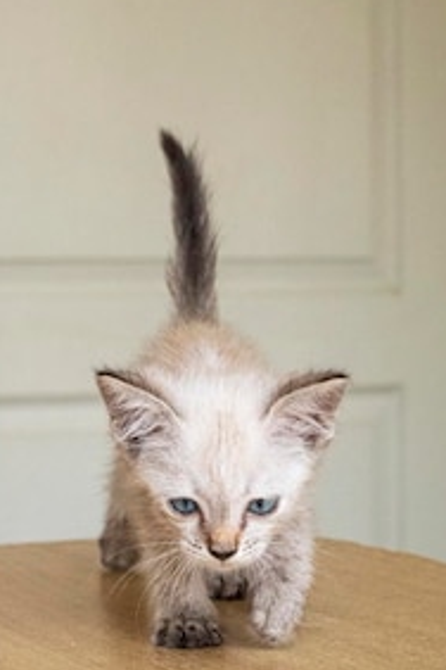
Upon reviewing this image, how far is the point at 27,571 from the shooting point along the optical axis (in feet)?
3.71

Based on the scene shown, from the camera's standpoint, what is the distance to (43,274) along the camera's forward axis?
210 centimetres

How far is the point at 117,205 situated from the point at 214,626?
1265 mm

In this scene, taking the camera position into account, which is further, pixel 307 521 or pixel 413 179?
pixel 413 179

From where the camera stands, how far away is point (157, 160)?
2.15 meters

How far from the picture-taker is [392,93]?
2309 mm

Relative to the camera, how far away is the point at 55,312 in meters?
2.09

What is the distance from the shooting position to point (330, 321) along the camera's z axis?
226 centimetres

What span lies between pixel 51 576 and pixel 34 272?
101 centimetres

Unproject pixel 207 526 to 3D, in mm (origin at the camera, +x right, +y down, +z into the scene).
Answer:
(-8, 102, 954)

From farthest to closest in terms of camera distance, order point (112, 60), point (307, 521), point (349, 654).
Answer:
1. point (112, 60)
2. point (307, 521)
3. point (349, 654)

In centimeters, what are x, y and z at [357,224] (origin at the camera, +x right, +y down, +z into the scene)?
(17, -14, 229)

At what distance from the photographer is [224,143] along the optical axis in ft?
7.19

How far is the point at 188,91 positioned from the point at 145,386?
1.24m

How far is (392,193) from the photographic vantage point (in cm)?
232

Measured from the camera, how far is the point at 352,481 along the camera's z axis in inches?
89.7

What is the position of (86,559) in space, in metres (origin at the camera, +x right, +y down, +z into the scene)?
(-0.09, 0.15, 1.20)

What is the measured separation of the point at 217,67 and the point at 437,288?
423 mm

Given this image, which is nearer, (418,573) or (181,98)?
(418,573)

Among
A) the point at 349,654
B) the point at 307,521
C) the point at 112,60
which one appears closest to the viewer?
the point at 349,654

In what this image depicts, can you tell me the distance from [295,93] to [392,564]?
119cm

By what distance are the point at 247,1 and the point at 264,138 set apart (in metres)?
0.17
